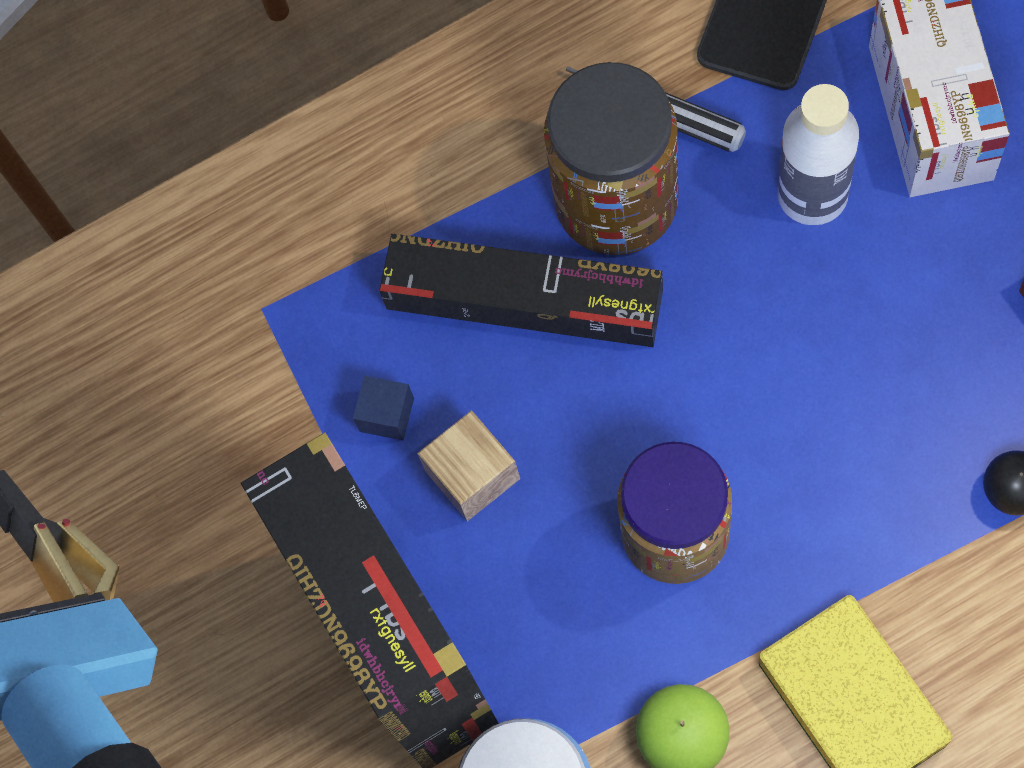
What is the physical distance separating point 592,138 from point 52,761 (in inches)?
21.73

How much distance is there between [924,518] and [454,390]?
0.330 meters

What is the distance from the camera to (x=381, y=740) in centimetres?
138.1

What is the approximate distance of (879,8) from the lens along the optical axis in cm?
143.8

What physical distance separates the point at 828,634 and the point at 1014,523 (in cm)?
15.3

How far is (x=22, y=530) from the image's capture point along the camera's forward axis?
1.173m

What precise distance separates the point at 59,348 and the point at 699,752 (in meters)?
0.536

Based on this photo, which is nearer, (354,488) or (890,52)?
(354,488)

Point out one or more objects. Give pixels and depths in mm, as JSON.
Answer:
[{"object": "jar", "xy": [675, 512], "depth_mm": 1304}, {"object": "sponge", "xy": [853, 692], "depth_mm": 1336}]

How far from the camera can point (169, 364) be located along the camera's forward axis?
4.842ft

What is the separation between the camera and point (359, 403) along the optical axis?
1.422m

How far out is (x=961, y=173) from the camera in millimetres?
1444

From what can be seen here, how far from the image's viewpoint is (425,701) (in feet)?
3.912

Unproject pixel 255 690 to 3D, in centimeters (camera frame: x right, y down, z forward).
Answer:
(-17.1, 20.4, 139.9)

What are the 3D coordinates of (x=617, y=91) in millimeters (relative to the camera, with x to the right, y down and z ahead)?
(68, -190, 1361)

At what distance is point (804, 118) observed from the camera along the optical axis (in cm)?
134.5

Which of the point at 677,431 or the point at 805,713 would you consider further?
the point at 677,431

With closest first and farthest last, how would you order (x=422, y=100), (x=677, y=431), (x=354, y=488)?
(x=354, y=488) → (x=677, y=431) → (x=422, y=100)
